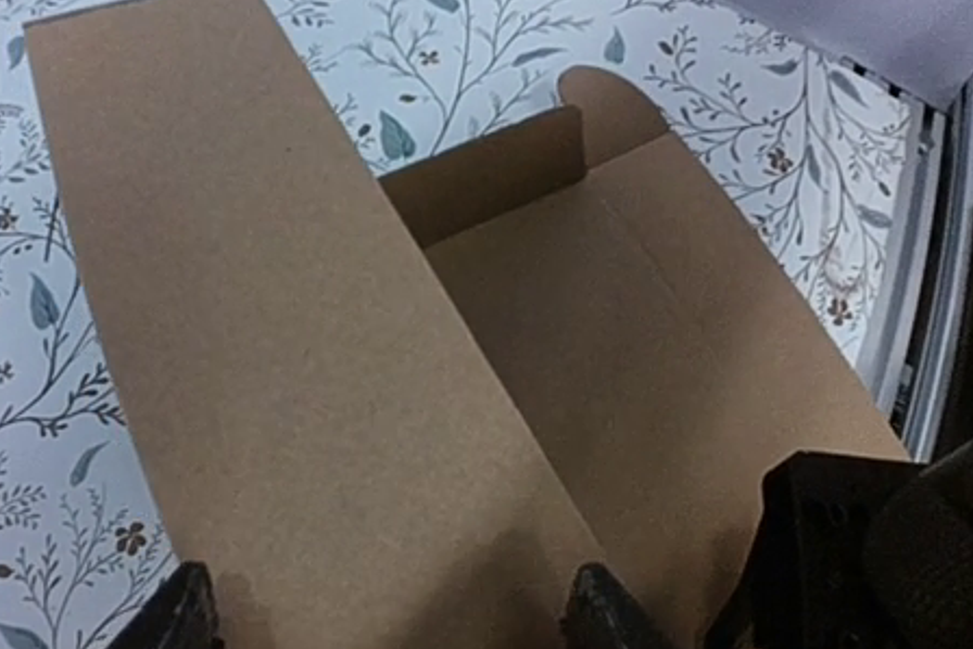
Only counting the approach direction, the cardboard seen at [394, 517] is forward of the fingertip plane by 0.7 in.
